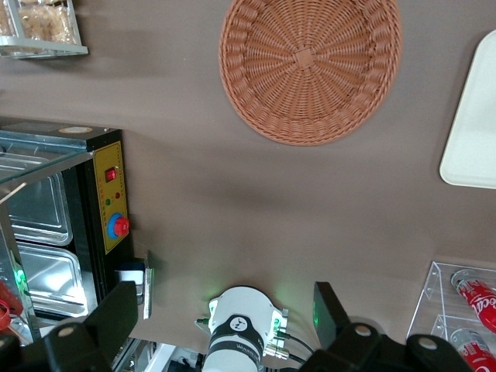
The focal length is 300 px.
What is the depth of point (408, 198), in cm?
60.1
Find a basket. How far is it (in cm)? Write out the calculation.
Position in the image: (308, 66)
Edge pixels: (221, 72), (395, 72)
Span in the image = 395 − 221 = 174 px
Actual span ≈ 28.7 cm
Depth = focal length × actual span / span in the image = 300 × 28.7 / 174 = 49.5 cm
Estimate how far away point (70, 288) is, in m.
0.701
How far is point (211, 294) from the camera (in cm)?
77.8
